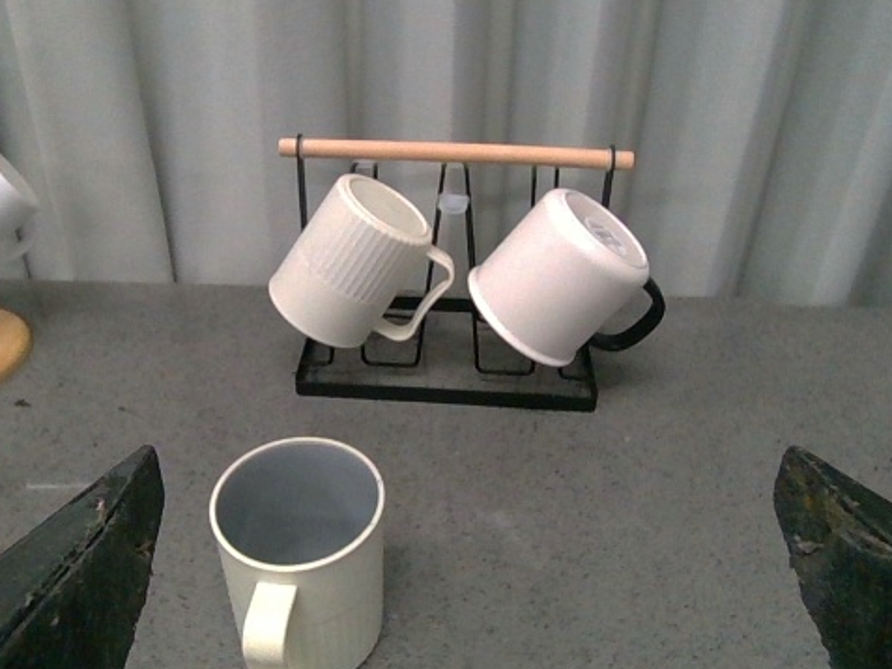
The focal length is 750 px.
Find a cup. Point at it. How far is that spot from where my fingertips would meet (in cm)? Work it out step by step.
Where the fingertips would meet: pixel (453, 465), depth: about 10.0 cm
Cup: pixel (300, 503), depth: about 40.3 cm
Forward = object depth - fingertip depth = 40.3 - 10.0 = 30.3 cm
Right of the fingertips: about -5.9 cm
Down from the fingertips: about 8.8 cm
Total distance = sqrt(forward^2 + right^2 + down^2) = sqrt(30.3^2 + (-5.9)^2 + 8.8^2) = 32.1 cm
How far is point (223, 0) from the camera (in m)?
0.571
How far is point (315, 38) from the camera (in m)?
0.592
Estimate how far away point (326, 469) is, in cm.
38.8
